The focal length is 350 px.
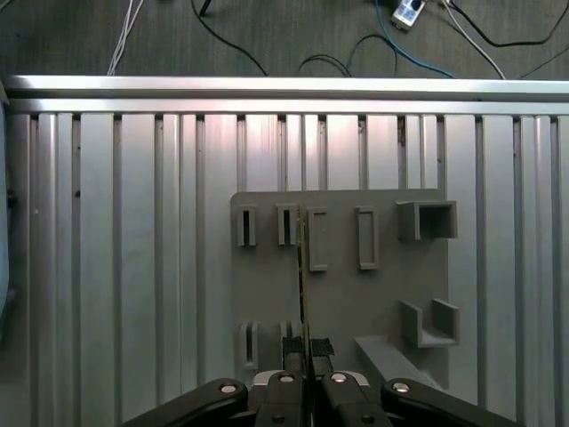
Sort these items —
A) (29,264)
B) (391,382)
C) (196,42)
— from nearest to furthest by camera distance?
(391,382), (29,264), (196,42)

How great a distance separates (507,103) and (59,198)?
17.84 inches

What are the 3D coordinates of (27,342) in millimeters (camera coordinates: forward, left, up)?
(332, 244, -118)

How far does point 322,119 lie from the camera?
1.159 feet

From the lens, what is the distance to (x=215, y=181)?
34.2 centimetres

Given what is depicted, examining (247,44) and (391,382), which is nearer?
(391,382)

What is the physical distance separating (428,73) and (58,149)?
121.6cm

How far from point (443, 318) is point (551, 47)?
1420mm

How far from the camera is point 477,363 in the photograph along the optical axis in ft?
1.144

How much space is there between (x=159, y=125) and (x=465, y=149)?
306 millimetres

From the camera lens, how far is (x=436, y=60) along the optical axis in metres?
1.214

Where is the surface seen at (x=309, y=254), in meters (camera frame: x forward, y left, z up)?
(0.326, -0.025, -0.033)

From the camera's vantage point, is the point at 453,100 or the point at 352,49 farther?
the point at 352,49

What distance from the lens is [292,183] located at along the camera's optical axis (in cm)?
34.4

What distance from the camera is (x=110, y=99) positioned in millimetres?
339

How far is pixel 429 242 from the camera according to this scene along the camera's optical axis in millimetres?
341

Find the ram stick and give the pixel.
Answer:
(302, 266)

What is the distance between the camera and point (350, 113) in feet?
1.145
